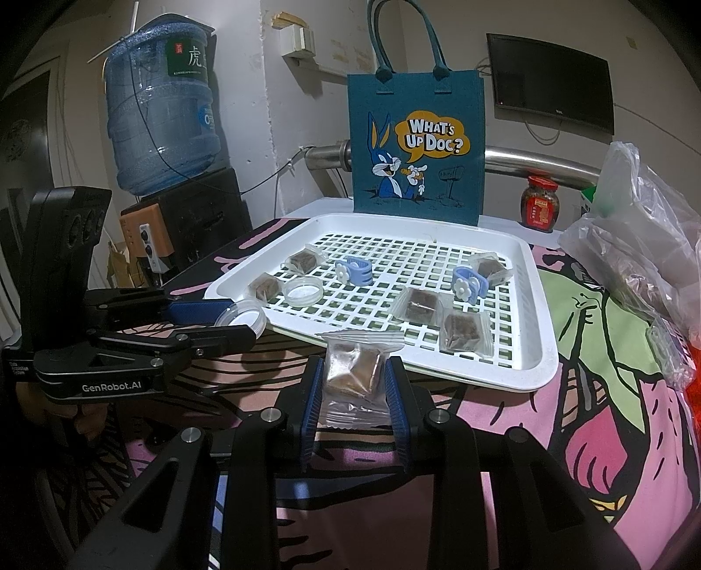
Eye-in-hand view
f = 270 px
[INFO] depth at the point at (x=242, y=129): 51.9 cm
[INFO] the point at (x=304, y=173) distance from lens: 63.6 cm
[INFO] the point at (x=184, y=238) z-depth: 45.3 cm
